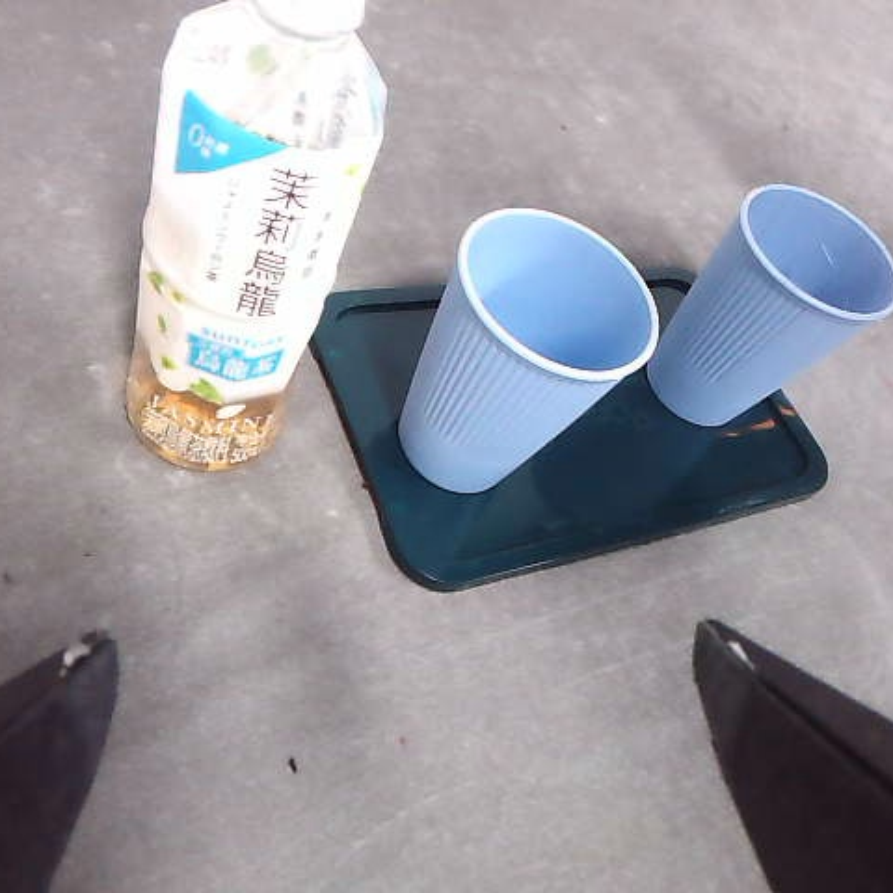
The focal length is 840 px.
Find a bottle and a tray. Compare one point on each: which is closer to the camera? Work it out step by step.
Bottle: at (272, 97), depth: about 22.4 cm
Tray: at (631, 475), depth: about 43.8 cm
Compare the depths: 22.4 < 43.8
Answer: bottle
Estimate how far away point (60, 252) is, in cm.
39.9
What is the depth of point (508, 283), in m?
0.37
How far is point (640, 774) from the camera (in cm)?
35.4
